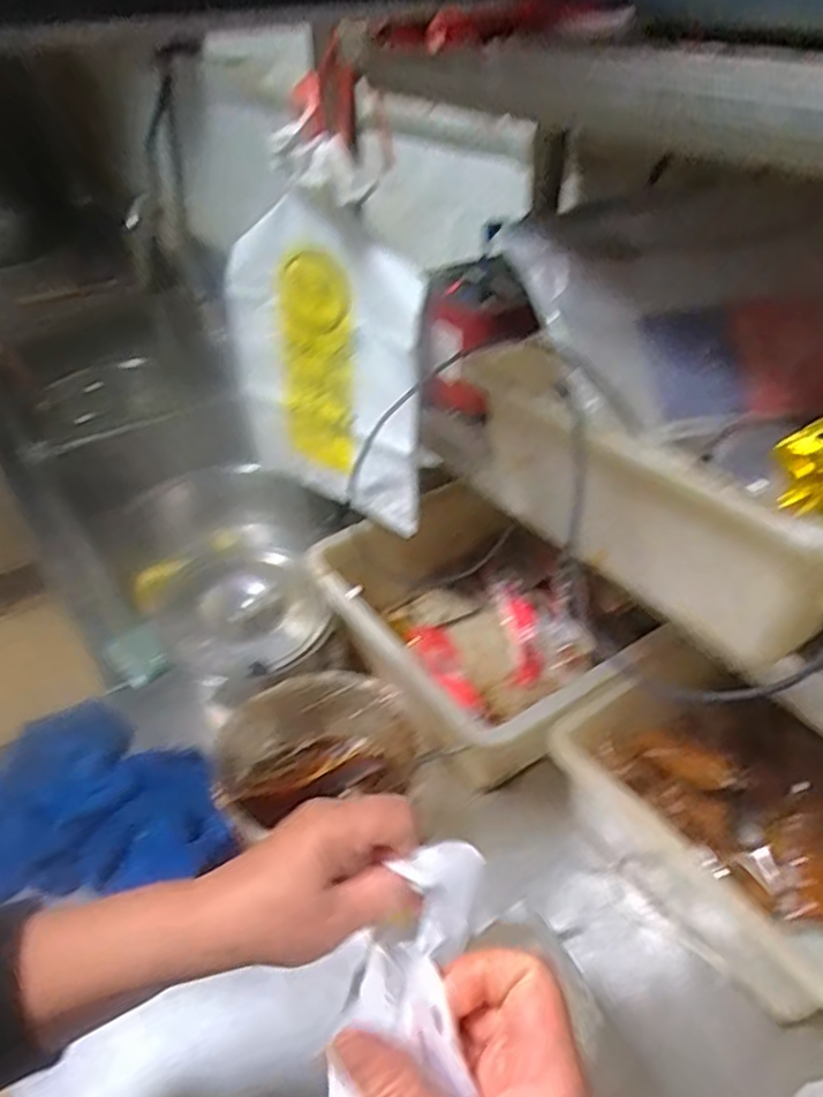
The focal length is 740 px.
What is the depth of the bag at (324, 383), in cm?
73.8
